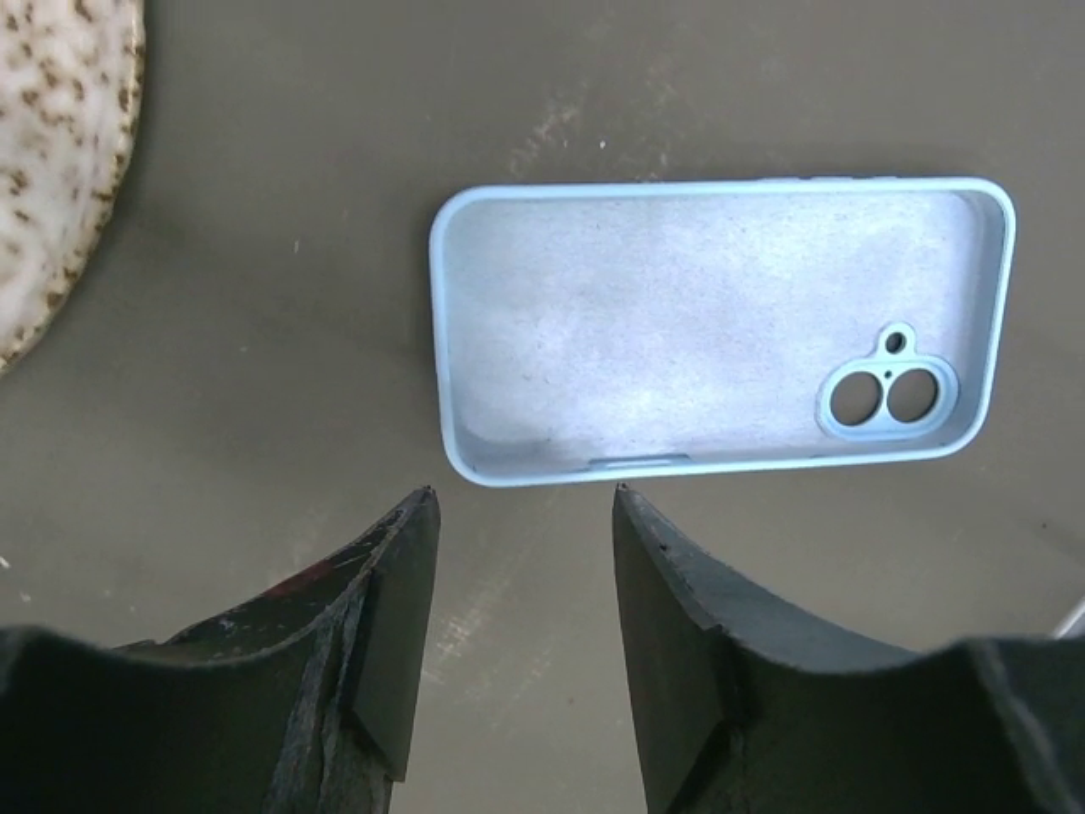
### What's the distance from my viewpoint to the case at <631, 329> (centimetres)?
17.6 centimetres.

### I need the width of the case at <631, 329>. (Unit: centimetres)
7.7 centimetres.

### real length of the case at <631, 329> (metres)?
0.155 metres.

